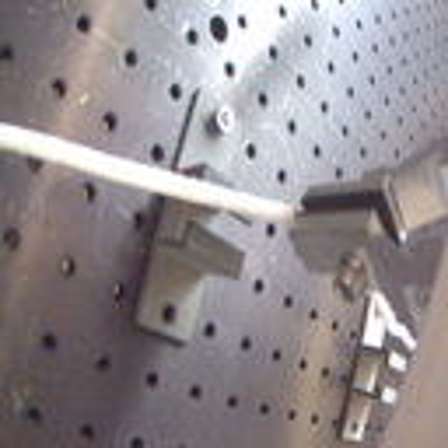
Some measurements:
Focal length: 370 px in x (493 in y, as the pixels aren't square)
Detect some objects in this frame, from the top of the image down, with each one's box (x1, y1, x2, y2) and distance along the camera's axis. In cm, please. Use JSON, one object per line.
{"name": "gray plastic bracket", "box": [136, 91, 245, 343], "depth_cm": 14.3}
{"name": "metal screw", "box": [214, 105, 234, 133], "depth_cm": 17.8}

